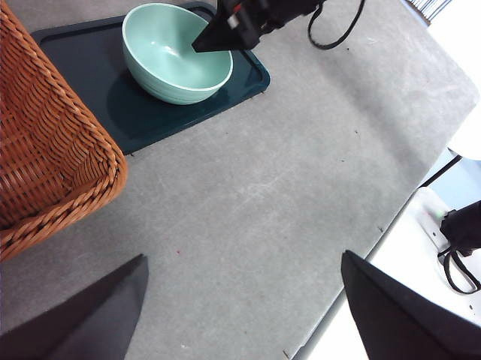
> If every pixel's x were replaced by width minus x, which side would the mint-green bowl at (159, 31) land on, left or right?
right
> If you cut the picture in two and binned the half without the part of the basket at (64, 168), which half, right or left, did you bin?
right
